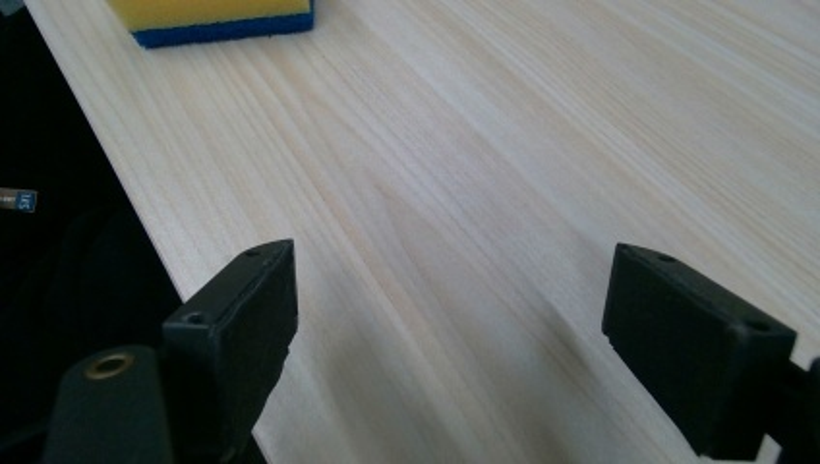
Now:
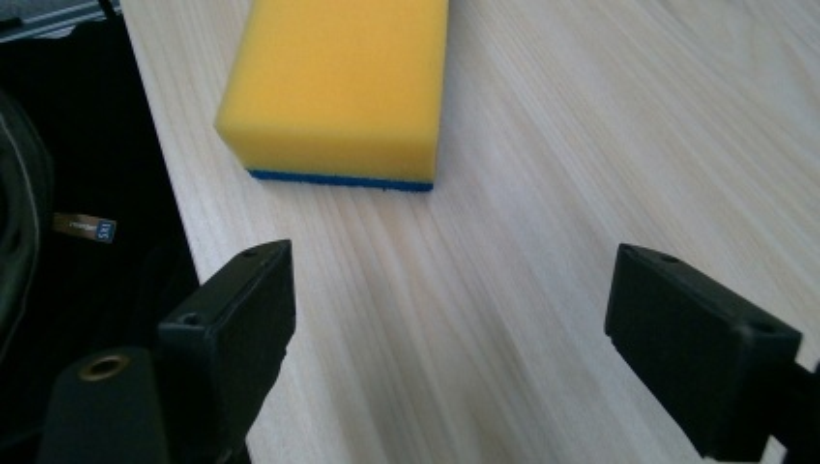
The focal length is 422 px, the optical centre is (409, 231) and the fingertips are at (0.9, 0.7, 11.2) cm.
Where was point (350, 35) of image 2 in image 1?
out of view
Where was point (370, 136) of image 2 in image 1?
out of view
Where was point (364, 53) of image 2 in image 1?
out of view
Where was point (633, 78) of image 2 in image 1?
out of view
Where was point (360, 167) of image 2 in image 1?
[238, 6]
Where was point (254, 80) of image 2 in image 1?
out of view
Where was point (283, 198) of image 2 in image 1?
[178, 67]
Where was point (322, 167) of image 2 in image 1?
[201, 12]
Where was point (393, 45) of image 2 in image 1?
out of view
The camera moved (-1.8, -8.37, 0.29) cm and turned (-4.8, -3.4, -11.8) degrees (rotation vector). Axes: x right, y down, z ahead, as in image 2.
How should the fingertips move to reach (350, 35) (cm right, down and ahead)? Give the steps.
Match in image 1: out of view, so can't triangulate
Depth ≈ 14.1 cm
Right of the camera = (x - centre x) * depth / focal length = (350 - 409) * 14.1 / 422 = -2.0 cm
Down from the camera = (y - centre y) * depth / focal length = (35 - 231) * 14.1 / 422 = -6.5 cm
Offset = (right, down, depth) - fingertips = (-2.0, -6.5, 14.1) - (0.9, 0.7, 11.2) = (-2.9, -7.2, 2.9) cm
Is that point where the fingertips would close? no
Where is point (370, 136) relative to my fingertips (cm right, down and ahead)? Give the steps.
Match in image 1: out of view, so can't triangulate
Depth ≈ 12.9 cm
Right of the camera = (x - centre x) * depth / focal length = (370 - 409) * 12.9 / 422 = -1.2 cm
Down from the camera = (y - centre y) * depth / focal length = (136 - 231) * 12.9 / 422 = -2.9 cm
Offset = (right, down, depth) - fingertips = (-1.2, -2.9, 12.9) - (0.9, 0.7, 11.2) = (-2.1, -3.6, 1.7) cm
Is that point where the fingertips would close? no
